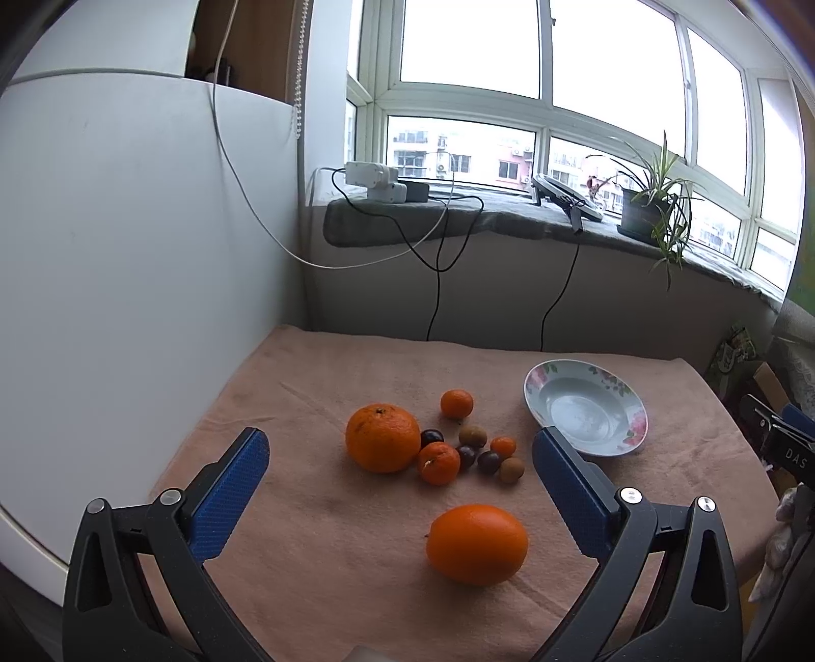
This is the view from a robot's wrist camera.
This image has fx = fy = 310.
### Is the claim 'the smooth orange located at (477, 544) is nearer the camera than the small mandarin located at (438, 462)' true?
Yes.

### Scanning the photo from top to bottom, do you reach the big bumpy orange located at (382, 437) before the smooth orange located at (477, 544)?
Yes.

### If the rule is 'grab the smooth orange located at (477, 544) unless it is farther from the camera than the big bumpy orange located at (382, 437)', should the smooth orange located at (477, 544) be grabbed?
Yes.

